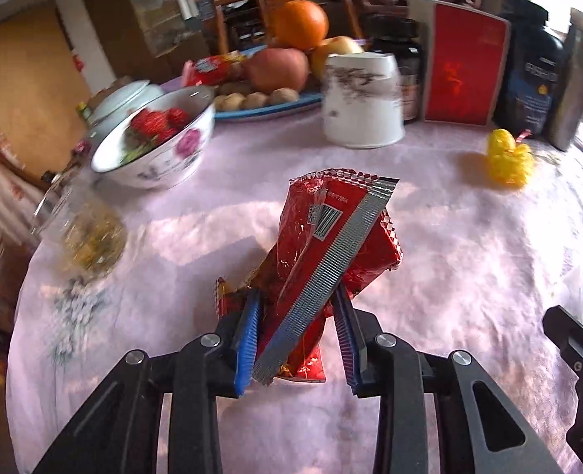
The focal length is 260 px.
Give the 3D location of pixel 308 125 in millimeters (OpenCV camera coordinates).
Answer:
(18, -120, 257)

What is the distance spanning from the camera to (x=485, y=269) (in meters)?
0.14

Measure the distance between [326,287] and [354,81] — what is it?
0.17m

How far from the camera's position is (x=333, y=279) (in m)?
0.09

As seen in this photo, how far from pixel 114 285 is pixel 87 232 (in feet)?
0.17

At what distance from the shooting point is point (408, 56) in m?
0.18

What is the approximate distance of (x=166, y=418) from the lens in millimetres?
116

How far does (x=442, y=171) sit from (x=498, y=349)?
0.15 metres

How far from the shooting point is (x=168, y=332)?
0.15 m

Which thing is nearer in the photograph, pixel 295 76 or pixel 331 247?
pixel 331 247

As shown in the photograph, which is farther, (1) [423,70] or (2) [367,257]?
(1) [423,70]

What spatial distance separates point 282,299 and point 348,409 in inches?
3.07

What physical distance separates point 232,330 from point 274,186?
149 millimetres

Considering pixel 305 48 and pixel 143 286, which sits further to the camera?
pixel 305 48

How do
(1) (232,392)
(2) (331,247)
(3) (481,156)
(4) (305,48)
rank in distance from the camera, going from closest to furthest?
(1) (232,392) < (2) (331,247) < (3) (481,156) < (4) (305,48)

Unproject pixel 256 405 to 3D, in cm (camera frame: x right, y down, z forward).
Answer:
(-2.1, 9.6, 12.2)

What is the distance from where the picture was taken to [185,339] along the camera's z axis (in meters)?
0.15

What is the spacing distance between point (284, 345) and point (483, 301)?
13.0 cm

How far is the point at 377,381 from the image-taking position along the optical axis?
65 mm

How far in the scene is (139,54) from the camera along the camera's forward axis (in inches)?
54.27

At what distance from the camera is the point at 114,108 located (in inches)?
9.99

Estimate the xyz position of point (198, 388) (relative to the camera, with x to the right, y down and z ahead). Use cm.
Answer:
(-2.5, 4.1, 5.6)

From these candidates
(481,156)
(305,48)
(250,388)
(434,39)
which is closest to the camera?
(250,388)
